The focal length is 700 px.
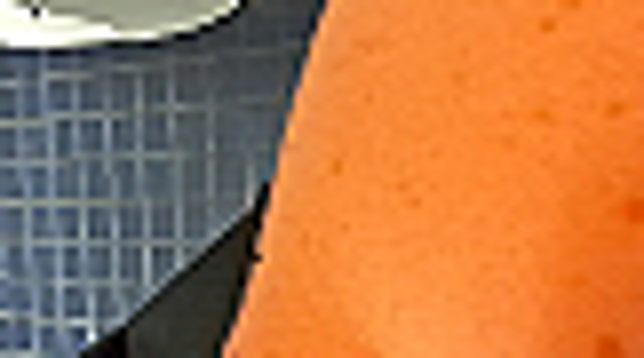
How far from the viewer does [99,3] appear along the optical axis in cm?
67.7

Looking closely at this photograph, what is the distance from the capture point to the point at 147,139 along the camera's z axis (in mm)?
826

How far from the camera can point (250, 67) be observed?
0.745 m

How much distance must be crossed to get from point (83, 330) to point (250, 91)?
39.0cm

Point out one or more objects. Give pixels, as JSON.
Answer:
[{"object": "sponge", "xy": [632, 147]}]

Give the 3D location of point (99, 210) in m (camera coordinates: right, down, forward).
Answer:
(-0.265, 0.038, 0.874)

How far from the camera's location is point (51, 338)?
93.7cm

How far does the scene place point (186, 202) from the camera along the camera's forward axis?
2.640 feet

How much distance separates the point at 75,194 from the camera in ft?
2.930

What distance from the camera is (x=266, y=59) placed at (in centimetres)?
73.5

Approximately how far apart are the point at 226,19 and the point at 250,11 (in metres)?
0.032

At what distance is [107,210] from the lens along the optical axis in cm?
86.8

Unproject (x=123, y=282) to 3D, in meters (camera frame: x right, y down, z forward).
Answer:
(-0.234, 0.123, 0.864)
